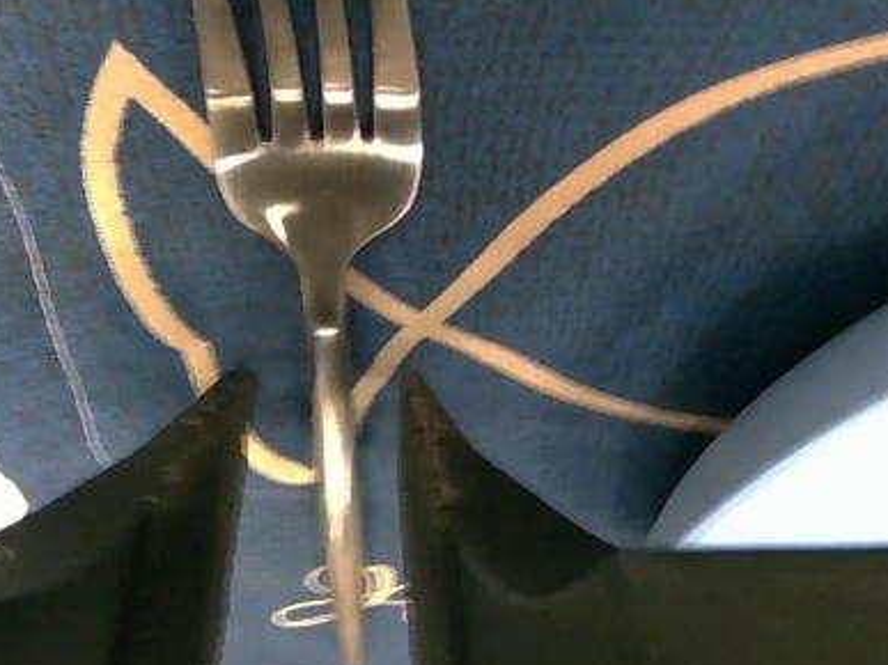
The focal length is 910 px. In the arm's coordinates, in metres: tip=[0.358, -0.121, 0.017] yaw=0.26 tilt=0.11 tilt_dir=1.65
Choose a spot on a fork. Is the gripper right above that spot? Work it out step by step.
Fork: pixel (320, 193)
Going straight down, the gripper lands at: (316, 384)
Offset right in the image: about 0.002 m
Offset up in the image: about 0.041 m
Image right, in the arm's axes = (cos(yaw), sin(yaw)) = (cos(0.26), sin(0.26)) = (0.966, 0.257)
Image up, in the arm's axes = (-sin(yaw), cos(yaw)) = (-0.257, 0.966)
Move = offset right * image right + offset up * image up = 0.002 * (0.966, 0.257) + 0.041 * (-0.257, 0.966) = (-0.009, 0.040) m
New position = tip + move = (0.358, -0.121) + (-0.009, 0.040) = (0.349, -0.081) m
Distance to move = sqrt((-0.009)^2 + 0.040^2) = 0.041 m
Lined up (within 0.02 m)? 0.041 >= 0.02, so no
